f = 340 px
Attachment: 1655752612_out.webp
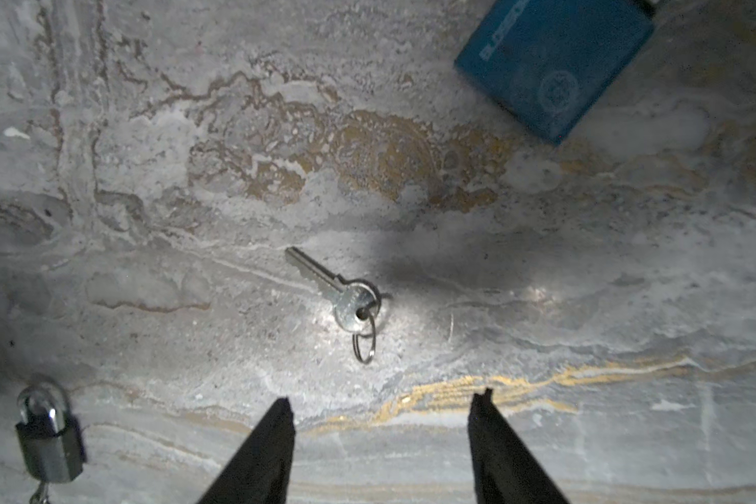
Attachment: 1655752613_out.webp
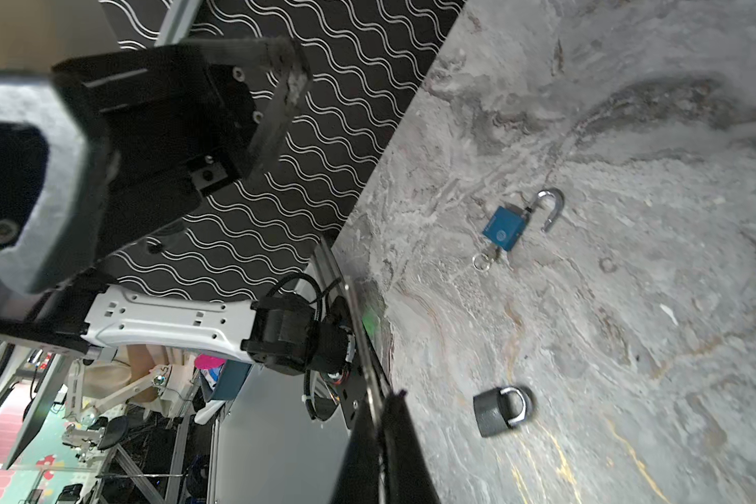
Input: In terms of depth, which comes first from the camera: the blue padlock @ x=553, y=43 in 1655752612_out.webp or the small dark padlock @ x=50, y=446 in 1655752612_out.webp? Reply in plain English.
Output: It's the blue padlock.
